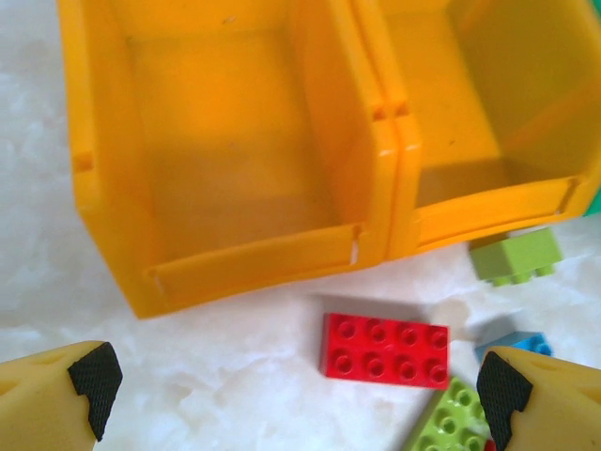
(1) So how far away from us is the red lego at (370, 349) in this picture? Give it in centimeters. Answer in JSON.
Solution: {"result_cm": 18.4}
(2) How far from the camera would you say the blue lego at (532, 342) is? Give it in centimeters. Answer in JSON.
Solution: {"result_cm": 19.7}
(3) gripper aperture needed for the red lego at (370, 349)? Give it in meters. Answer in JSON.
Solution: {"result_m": 0.030}
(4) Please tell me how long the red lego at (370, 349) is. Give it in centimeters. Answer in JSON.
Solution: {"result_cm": 6.4}
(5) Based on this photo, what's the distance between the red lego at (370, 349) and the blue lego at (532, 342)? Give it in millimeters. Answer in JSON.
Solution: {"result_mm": 92}
